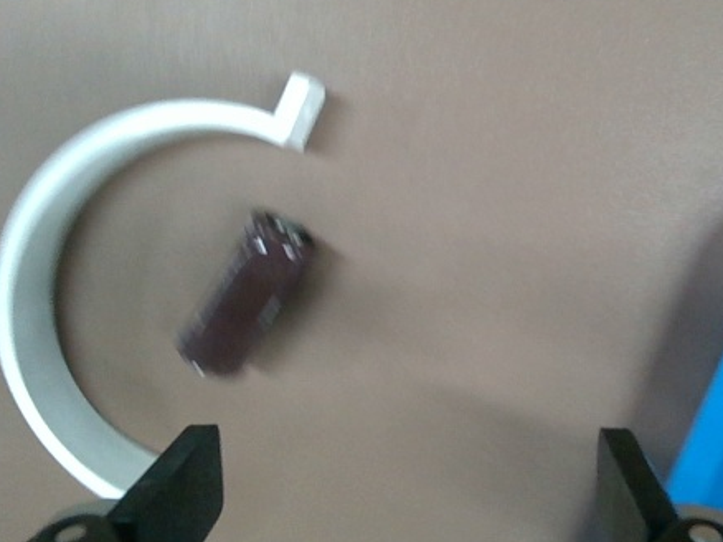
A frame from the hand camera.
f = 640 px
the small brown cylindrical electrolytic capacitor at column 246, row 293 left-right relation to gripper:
left
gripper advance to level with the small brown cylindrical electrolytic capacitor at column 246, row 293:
7.8 centimeters
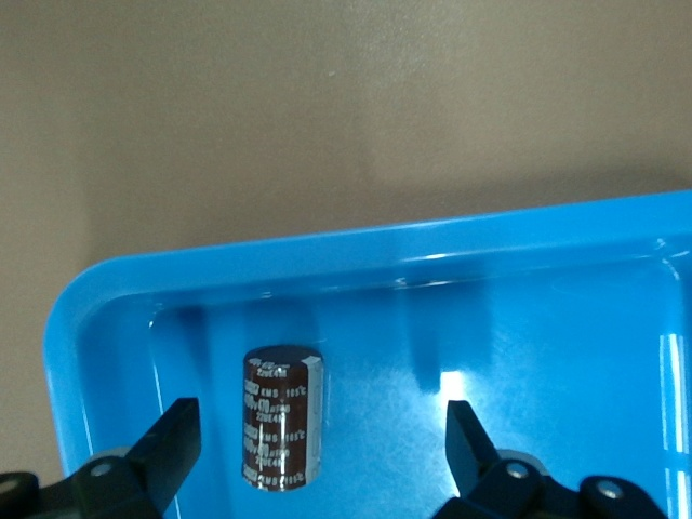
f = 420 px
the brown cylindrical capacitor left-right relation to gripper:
left
